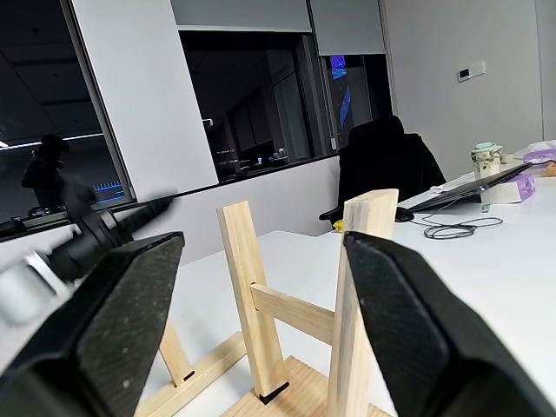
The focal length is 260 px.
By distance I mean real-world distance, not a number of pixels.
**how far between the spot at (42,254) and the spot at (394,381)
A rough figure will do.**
30 centimeters

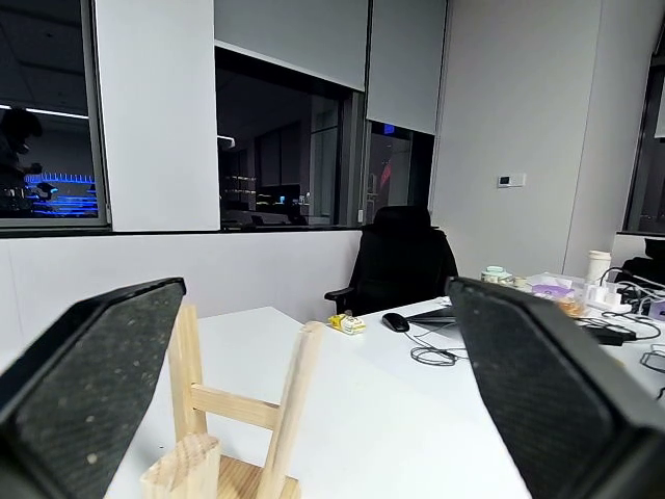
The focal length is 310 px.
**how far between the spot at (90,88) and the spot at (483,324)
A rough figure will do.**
172 centimeters

